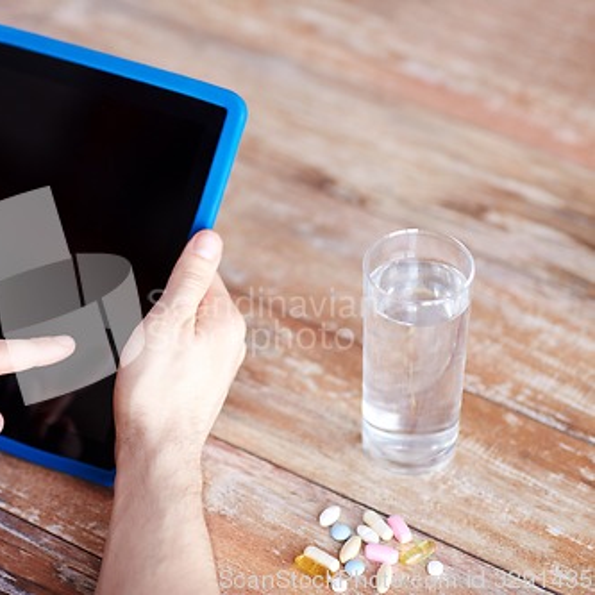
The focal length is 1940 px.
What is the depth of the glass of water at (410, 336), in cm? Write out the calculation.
Edges: (416, 228), (415, 473)
Physical size: about 13.3 cm
Size in the image = sqrt((416 - 415)^2 + (473 - 228)^2) = 245 px
Distance = focal length * physical size / size in the image = 1940 * 13.3 / 245 = 105.3 cm
